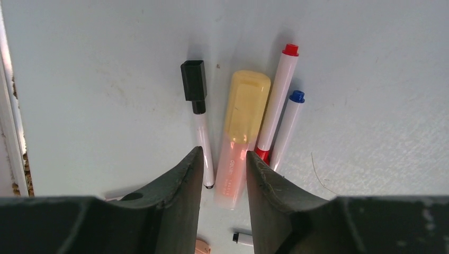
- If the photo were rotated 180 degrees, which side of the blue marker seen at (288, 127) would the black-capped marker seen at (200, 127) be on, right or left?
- right
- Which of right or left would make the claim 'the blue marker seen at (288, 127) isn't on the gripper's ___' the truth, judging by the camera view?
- left
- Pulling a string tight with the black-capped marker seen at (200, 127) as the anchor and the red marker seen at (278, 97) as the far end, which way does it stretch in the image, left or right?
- right
